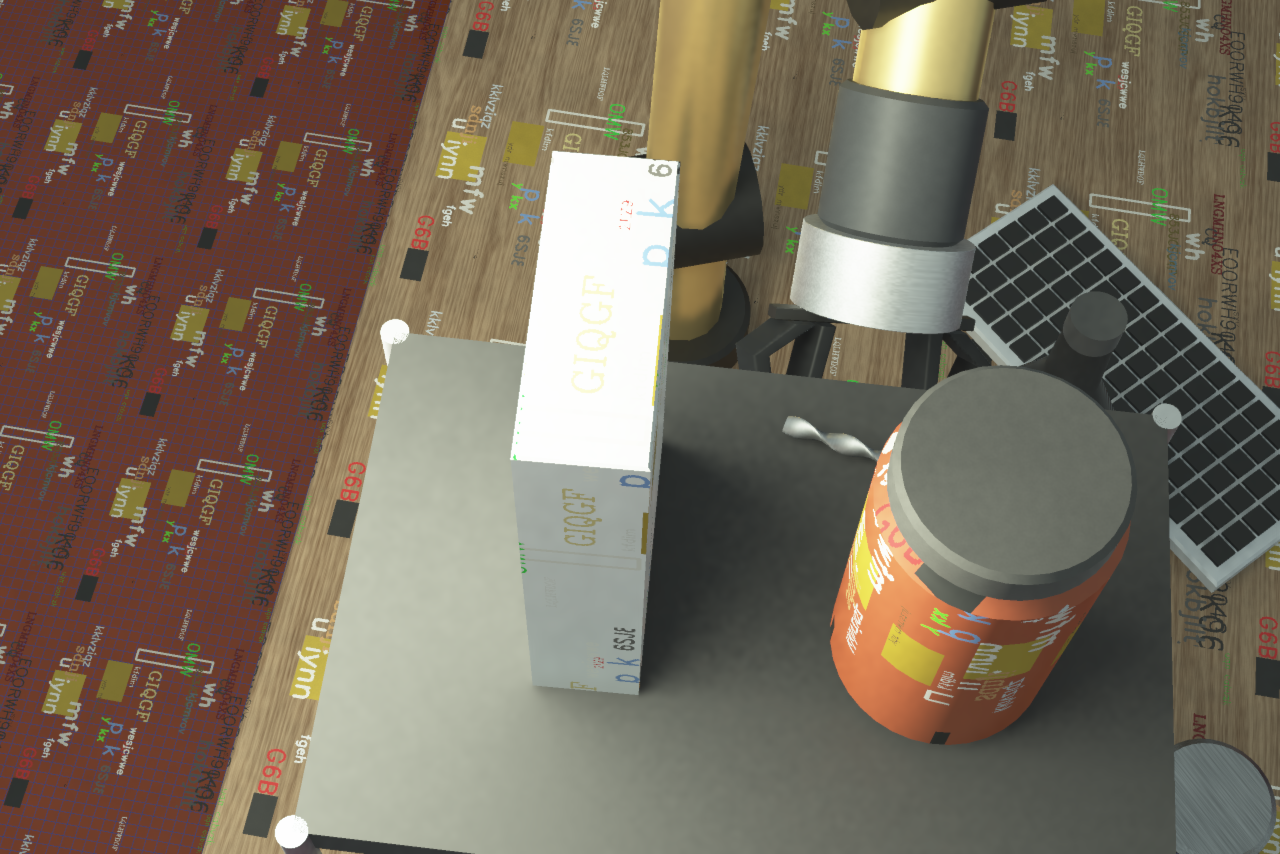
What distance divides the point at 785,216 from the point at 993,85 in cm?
20.5

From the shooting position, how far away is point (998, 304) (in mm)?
1293

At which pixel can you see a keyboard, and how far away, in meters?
[1139,375], 1.268 meters

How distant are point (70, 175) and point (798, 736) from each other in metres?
1.90

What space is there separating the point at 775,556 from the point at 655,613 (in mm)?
47

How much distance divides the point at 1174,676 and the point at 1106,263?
0.30m

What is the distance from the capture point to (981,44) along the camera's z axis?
81.4cm

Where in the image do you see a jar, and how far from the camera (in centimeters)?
[980,551], 48.6 centimeters

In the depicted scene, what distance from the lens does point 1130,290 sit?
4.275ft

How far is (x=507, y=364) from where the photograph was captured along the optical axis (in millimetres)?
665

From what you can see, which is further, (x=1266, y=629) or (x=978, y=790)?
(x=1266, y=629)

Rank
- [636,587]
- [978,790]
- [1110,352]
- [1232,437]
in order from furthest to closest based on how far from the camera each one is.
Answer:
[1232,437] > [1110,352] > [978,790] > [636,587]

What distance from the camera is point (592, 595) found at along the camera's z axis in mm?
534

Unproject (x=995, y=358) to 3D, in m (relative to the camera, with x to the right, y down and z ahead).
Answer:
(0.249, -0.048, 1.284)

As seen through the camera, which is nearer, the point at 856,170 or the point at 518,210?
the point at 856,170

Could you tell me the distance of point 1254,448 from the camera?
1243 mm

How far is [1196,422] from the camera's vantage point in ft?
4.11

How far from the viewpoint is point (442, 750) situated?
0.60 metres

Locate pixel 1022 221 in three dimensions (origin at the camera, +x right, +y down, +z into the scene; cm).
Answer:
(27.7, -14.9, 132.6)
